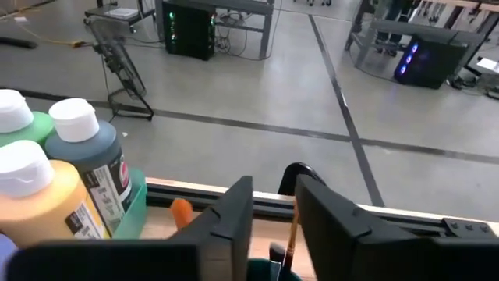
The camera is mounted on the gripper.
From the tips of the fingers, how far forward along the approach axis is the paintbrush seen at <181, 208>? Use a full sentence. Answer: Measured along the approach axis, the fingertips are short of the paintbrush seen at <181, 208> by 1.9 centimetres.
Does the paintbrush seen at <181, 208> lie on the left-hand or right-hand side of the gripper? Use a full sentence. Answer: The paintbrush seen at <181, 208> lies to the gripper's left.
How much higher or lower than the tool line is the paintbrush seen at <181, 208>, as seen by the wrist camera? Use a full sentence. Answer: The up/down offset of the paintbrush seen at <181, 208> from the tool axis, in the tool frame, is 2.7 centimetres down.
